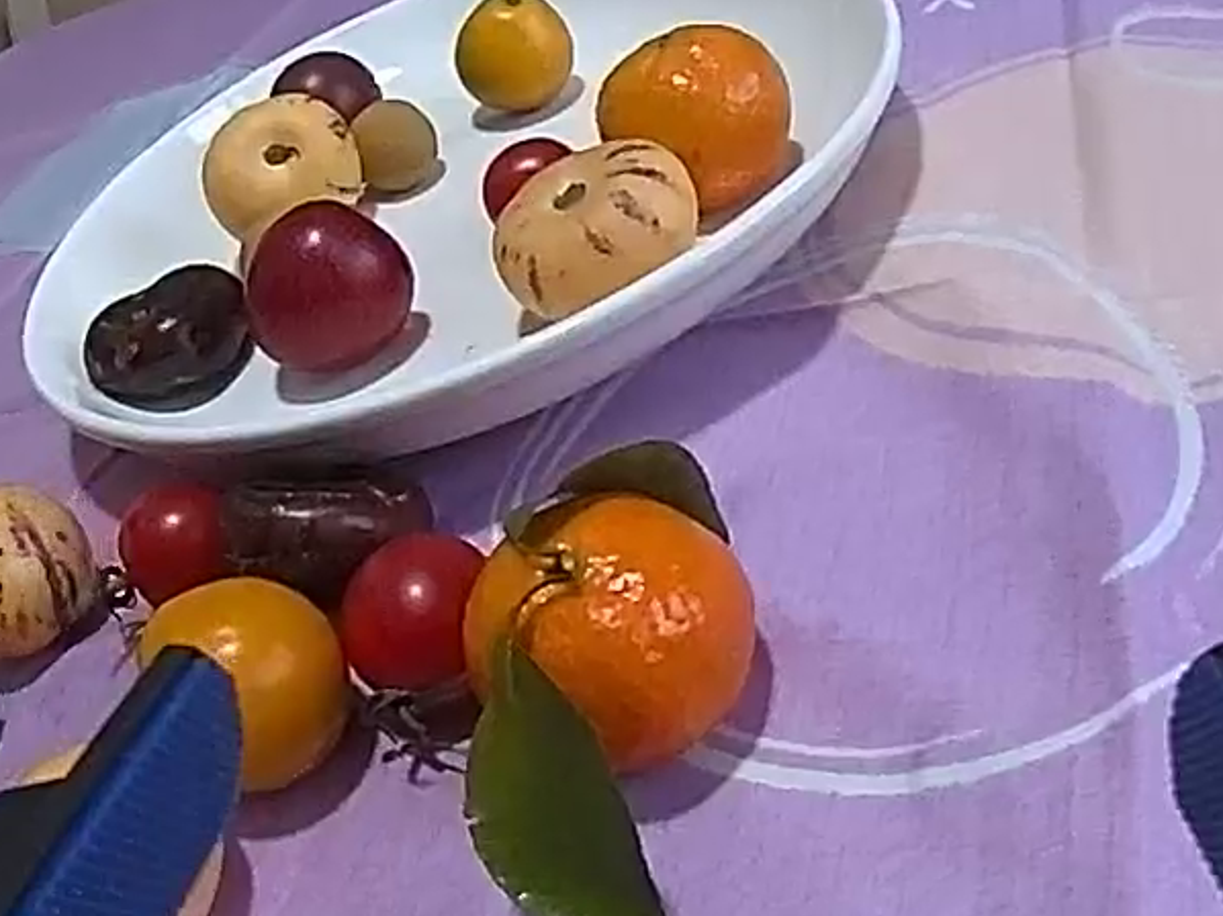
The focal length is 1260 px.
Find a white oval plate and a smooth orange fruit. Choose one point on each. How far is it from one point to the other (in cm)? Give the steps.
White oval plate: pixel (467, 375), depth ≈ 23.5 cm
Smooth orange fruit: pixel (624, 606), depth ≈ 18.3 cm
Gap across the image ≈ 4.6 cm
Depth gap = 23.5 − 18.3 = 5.2 cm
Total distance = √(gap across the image² + depth gap²) = √(4.6² + 5.2²) = 6.9 cm
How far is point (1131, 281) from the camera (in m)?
0.266
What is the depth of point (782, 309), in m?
0.290
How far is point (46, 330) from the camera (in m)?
0.316
